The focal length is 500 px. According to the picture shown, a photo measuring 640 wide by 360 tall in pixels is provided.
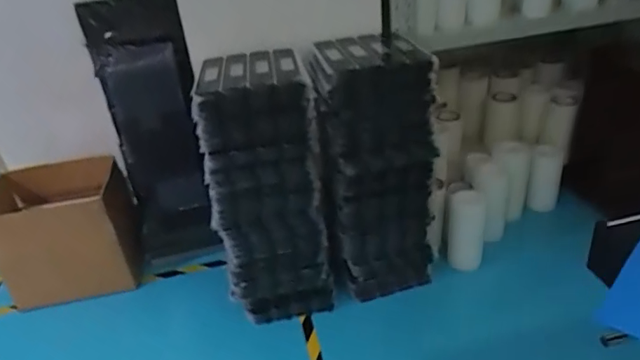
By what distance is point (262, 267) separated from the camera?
5.526 feet

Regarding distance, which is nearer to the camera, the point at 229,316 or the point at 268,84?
the point at 268,84

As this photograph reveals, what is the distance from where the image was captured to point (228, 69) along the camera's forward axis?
5.352 ft

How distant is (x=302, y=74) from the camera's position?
1.540 meters

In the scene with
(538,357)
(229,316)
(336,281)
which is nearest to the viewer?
(538,357)

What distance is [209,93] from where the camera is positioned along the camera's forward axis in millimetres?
1499

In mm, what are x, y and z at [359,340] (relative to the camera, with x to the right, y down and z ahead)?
(141, 575, 1798)

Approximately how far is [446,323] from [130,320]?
4.192ft

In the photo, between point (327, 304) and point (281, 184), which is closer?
point (281, 184)

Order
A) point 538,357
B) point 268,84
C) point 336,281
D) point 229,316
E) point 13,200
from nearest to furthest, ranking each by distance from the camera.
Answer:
point 268,84 → point 538,357 → point 336,281 → point 229,316 → point 13,200

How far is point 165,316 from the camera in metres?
2.049

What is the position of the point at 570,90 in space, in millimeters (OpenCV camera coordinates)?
(1079, -384, 2153)

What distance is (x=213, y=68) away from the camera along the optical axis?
64.51 inches

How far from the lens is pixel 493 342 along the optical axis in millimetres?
1675

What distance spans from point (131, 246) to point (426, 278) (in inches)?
48.09

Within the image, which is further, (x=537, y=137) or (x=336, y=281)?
(x=537, y=137)

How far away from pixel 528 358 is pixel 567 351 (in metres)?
0.121

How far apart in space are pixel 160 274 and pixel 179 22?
3.328ft

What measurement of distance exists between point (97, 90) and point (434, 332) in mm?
1760

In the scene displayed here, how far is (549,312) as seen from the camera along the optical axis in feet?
5.210

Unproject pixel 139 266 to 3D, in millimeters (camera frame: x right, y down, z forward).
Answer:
(-759, 363, 2108)

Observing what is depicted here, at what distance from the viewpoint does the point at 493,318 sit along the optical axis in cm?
170.2

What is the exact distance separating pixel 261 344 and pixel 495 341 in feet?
2.720
